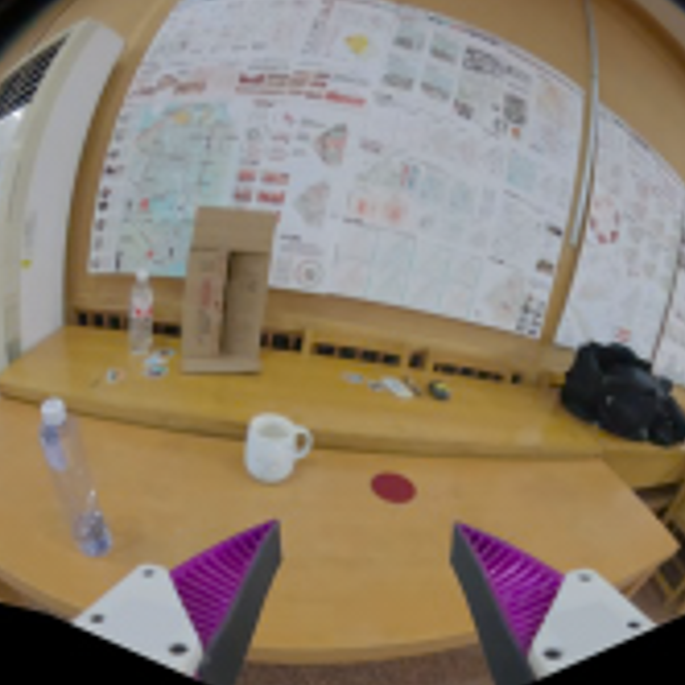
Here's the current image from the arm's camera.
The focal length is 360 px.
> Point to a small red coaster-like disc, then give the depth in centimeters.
x=394, y=484, 66.5cm
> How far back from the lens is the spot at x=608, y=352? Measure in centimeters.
The spot at x=608, y=352 sits 103.3cm from the camera.
